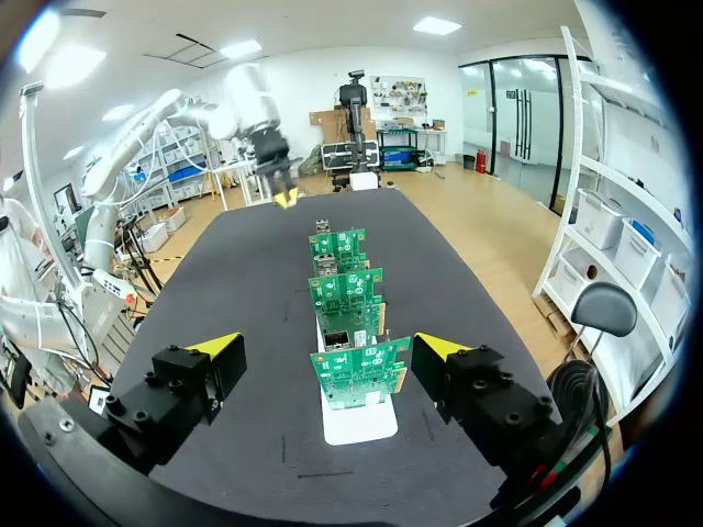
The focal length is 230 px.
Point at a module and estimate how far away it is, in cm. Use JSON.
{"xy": [349, 313], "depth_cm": 22.6}
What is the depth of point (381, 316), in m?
0.234
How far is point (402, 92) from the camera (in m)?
3.336
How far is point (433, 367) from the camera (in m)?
0.080
